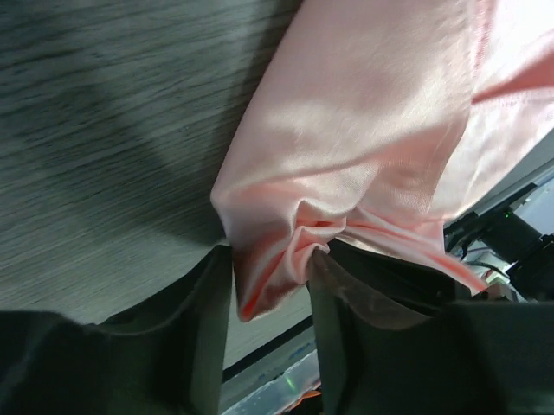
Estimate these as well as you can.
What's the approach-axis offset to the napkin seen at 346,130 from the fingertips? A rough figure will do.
2 cm.
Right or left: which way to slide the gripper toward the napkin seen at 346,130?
Right.
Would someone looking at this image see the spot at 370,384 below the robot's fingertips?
Yes.
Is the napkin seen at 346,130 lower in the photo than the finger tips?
No.
